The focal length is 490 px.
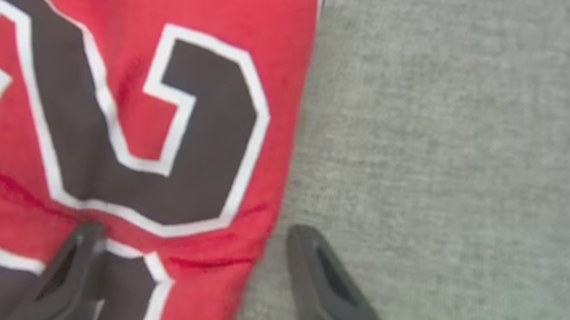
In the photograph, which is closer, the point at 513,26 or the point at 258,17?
the point at 258,17

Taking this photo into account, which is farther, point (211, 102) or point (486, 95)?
point (486, 95)

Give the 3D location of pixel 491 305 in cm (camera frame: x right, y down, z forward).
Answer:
(3.6, 2.6, 8.9)

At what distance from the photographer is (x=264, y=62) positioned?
0.322 feet

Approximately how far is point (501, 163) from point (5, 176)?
3.80 inches

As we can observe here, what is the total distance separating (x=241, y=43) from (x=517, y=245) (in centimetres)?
6.4

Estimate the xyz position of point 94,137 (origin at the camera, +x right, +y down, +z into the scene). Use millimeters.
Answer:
(-37, -5, 89)

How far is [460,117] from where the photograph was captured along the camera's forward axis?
0.363ft

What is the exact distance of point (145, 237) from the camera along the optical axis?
0.297 feet

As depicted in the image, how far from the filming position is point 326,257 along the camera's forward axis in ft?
0.295

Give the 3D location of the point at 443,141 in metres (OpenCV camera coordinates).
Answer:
(0.032, -0.004, 0.107)

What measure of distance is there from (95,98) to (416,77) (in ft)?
0.232

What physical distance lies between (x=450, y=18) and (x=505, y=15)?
0.012 metres

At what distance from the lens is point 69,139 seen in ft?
0.287

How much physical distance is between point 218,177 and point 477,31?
0.073m

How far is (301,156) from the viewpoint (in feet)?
0.347

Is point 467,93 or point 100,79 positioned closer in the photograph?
point 100,79

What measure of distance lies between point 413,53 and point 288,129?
0.040 m

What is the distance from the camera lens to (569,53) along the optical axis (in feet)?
0.396

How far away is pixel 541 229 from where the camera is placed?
97mm

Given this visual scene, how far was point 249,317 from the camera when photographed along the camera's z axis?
8.8 centimetres
